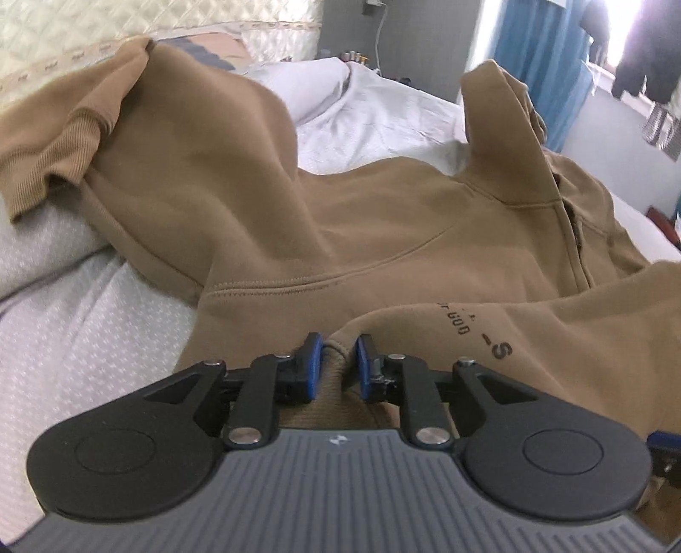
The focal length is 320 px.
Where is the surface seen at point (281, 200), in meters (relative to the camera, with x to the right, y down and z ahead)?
(-0.039, -0.045, 0.210)

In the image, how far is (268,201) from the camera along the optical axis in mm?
208

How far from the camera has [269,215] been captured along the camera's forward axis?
0.206m

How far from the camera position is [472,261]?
273 mm

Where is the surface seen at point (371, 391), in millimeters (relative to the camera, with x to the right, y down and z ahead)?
(10, 41, 99)

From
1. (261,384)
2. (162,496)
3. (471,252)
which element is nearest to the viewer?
(162,496)

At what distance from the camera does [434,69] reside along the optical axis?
1229 mm

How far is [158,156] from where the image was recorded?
211 mm

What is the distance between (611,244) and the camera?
35.4 cm

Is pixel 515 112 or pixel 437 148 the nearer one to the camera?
pixel 515 112

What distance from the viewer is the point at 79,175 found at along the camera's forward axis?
0.164 metres

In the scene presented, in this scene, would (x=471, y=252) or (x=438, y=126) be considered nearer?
(x=471, y=252)

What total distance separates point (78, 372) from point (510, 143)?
1.695ft

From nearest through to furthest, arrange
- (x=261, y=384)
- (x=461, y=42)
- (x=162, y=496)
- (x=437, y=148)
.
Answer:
(x=162, y=496), (x=261, y=384), (x=437, y=148), (x=461, y=42)

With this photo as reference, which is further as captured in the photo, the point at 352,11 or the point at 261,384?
the point at 352,11

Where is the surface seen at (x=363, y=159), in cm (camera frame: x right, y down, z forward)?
(3.2, -14.5, 41.1)

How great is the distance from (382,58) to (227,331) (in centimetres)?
159.5

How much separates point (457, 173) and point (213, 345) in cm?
42.5

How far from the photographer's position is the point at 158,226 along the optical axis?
185mm

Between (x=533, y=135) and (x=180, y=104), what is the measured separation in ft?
1.377

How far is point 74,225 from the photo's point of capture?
18.3cm

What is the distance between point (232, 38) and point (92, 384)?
2.755 feet

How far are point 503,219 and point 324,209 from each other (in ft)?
0.733
